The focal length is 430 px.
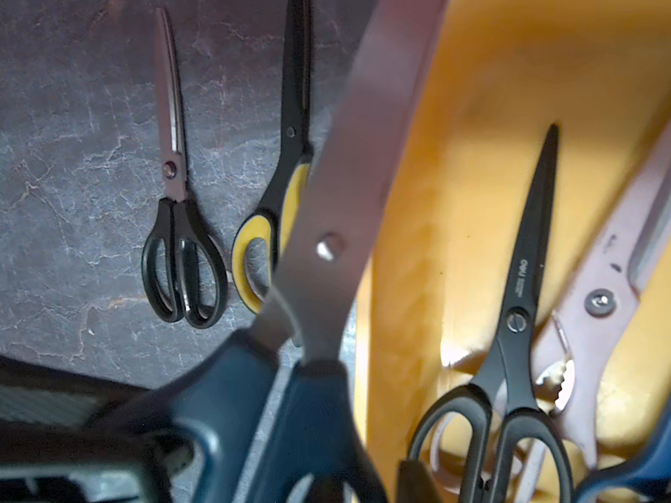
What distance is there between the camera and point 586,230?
6.66 inches

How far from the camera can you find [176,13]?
0.240 m

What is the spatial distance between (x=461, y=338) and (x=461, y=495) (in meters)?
0.067

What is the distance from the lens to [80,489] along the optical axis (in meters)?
0.074

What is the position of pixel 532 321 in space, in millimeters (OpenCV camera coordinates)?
(84, 28, 176)

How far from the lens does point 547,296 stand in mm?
181

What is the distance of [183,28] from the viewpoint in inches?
9.46

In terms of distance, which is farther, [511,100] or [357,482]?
[511,100]

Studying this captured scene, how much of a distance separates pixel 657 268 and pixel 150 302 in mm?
279

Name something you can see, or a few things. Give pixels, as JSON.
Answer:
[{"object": "dark-blue-handled scissors", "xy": [356, 169]}]

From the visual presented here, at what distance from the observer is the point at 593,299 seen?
6.52 inches

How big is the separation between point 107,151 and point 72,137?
3.2 cm

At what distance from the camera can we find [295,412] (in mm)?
77

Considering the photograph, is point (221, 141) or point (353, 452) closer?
point (353, 452)

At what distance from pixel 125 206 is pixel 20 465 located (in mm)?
246

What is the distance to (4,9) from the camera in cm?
30.1

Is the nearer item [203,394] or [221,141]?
[203,394]

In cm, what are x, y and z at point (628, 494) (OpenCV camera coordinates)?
(12.7, 9.8, 17.7)
